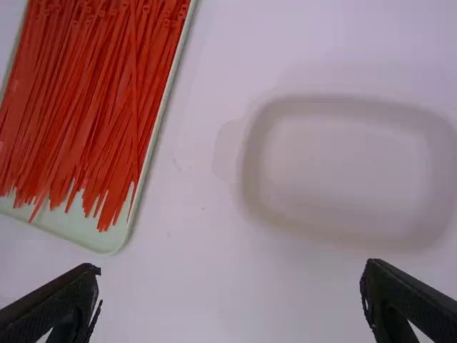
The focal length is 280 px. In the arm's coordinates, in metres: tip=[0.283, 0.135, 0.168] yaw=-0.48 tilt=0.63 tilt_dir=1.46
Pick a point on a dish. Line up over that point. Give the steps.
Dish: at (247, 164)
Going straight down, the gripper lands at: (282, 232)
Offset right in the image ~ -0.031 m
Offset up in the image ~ 0.068 m
Image right, in the arm's axes = (cos(yaw), sin(yaw)) = (cos(-0.48), sin(-0.48)) = (0.887, -0.462)
Image up, in the arm's axes = (-sin(yaw), cos(yaw)) = (0.462, 0.887)
Move = offset right * image right + offset up * image up = -0.031 * (0.887, -0.462) + 0.068 * (0.462, 0.887) = (0.004, 0.075) m
Target = tip + move = (0.283, 0.135) + (0.004, 0.075) = (0.287, 0.210) m
Distance to move = sqrt(0.004**2 + 0.075**2) = 0.075 m
Lined up already (within 0.02 m)? 0.075 >= 0.02, so no
